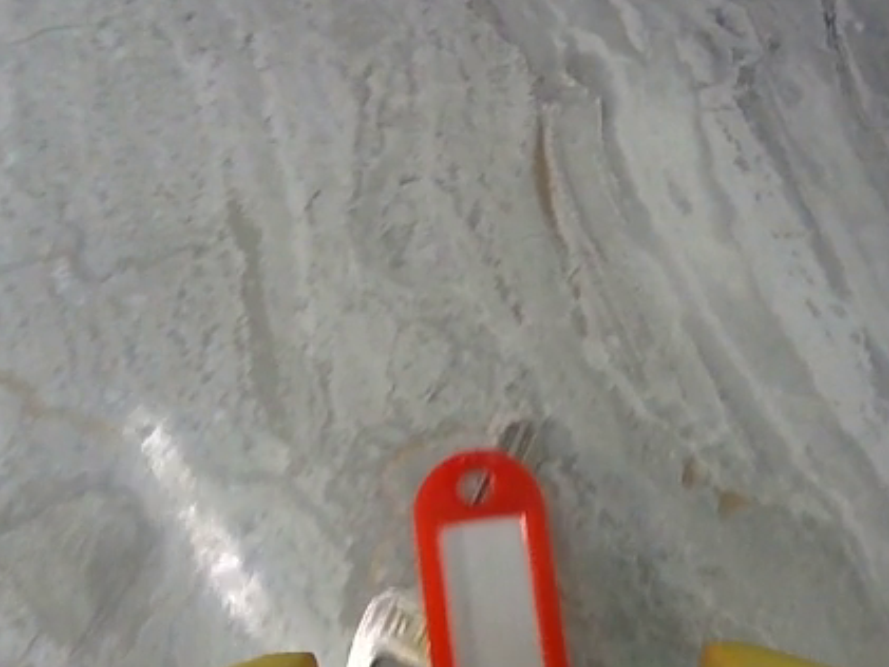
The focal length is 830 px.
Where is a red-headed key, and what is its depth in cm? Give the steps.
Pixel: (482, 532)
Endpoints: (424, 612), (556, 597)
Apparent size = √((556 - 424)² + (612 - 597)²) = 133 px
Actual size ≈ 2.2 cm
Depth = focal length · actual size / apparent size = 830 · 2.2 / 133 = 13.7 cm
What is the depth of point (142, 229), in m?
0.156
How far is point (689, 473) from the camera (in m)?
0.136
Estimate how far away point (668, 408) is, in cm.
13.8
